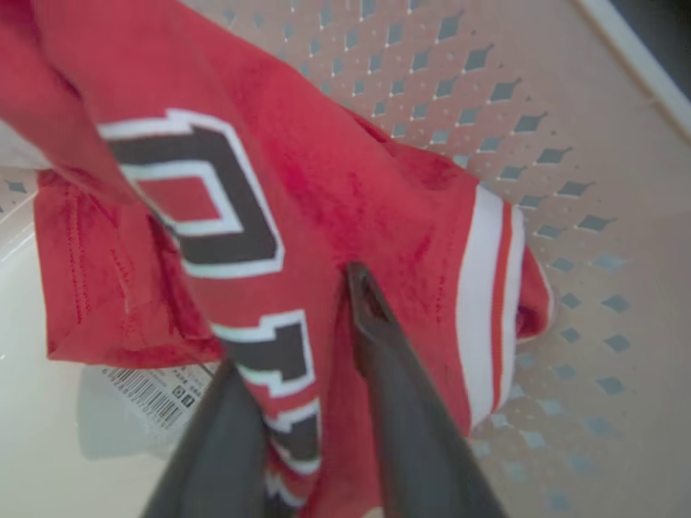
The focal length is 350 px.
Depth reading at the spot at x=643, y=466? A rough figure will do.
Approximately 92 millimetres.

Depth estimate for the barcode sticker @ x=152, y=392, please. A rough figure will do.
Its depth is about 173 millimetres.

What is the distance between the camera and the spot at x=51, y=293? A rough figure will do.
It's about 159 millimetres away.

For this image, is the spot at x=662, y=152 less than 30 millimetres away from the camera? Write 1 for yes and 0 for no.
0

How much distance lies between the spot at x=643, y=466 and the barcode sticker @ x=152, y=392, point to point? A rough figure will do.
193 millimetres

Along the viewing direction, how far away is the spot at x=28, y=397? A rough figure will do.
About 159 millimetres from the camera.

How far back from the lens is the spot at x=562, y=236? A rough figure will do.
Depth: 118 millimetres.

